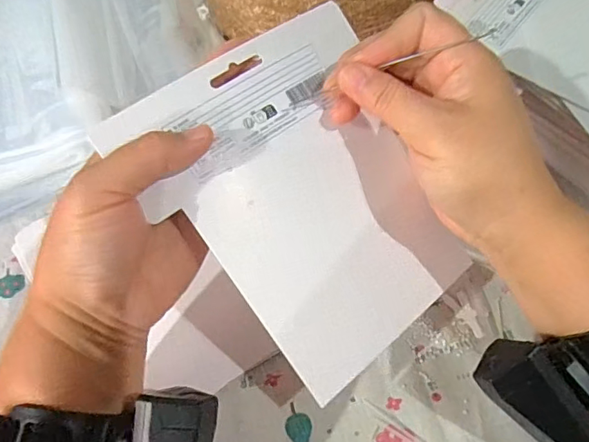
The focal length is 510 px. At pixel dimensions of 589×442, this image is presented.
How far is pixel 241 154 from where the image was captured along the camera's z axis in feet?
0.850

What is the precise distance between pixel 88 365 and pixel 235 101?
147 mm

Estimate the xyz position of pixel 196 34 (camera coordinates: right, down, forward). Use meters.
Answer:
(-0.090, -0.170, 0.463)

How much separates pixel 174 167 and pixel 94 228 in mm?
45

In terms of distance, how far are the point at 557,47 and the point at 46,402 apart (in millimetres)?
382

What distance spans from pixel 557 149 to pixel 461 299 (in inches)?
5.72

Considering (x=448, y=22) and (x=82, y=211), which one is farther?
(x=448, y=22)

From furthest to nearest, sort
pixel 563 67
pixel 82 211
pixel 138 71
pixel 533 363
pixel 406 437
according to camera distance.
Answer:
pixel 138 71 > pixel 563 67 > pixel 406 437 > pixel 533 363 > pixel 82 211

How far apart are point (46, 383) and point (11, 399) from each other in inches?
0.62

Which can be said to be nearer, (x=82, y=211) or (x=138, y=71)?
(x=82, y=211)

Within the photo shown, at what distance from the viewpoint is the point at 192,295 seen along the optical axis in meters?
0.331

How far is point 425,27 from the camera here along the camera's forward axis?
257 millimetres

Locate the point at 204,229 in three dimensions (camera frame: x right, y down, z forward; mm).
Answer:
(-45, 4, 250)

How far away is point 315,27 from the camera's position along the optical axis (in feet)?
0.942

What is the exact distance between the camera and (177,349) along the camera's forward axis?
12.26 inches

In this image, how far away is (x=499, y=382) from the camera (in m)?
0.244

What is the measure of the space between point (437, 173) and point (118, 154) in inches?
5.81

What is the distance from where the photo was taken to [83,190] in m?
0.220

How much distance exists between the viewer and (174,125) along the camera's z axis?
9.88 inches

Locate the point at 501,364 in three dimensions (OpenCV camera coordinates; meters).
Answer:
(0.102, 0.070, 0.247)

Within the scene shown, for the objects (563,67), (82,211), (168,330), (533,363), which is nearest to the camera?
(82,211)

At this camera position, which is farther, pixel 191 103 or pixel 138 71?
pixel 138 71

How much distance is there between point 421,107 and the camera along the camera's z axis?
24.3 cm
